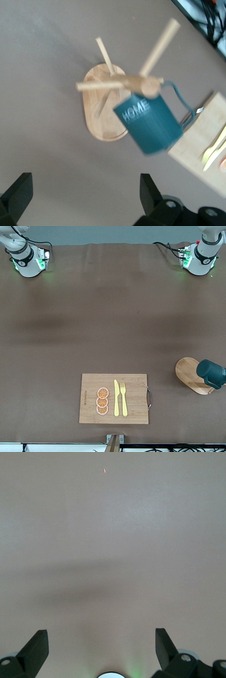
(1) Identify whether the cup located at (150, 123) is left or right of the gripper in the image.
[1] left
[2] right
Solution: 2
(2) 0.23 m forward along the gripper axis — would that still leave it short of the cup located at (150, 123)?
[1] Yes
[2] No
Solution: 2
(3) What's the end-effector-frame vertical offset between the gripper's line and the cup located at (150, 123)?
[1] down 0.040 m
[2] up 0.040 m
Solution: 2
